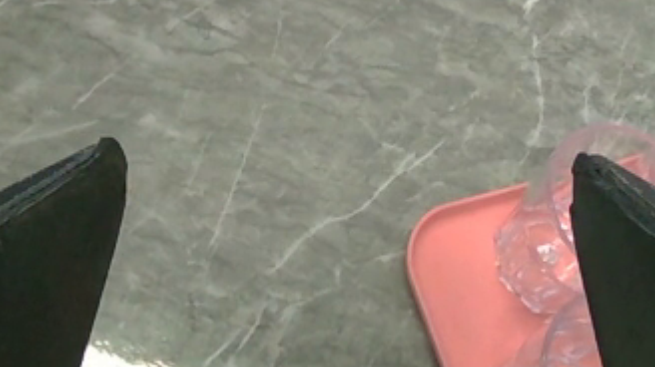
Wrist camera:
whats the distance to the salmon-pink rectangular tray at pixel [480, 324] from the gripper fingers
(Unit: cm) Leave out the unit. 30
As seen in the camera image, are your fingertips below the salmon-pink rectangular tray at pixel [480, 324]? no
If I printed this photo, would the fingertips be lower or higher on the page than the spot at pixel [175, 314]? higher
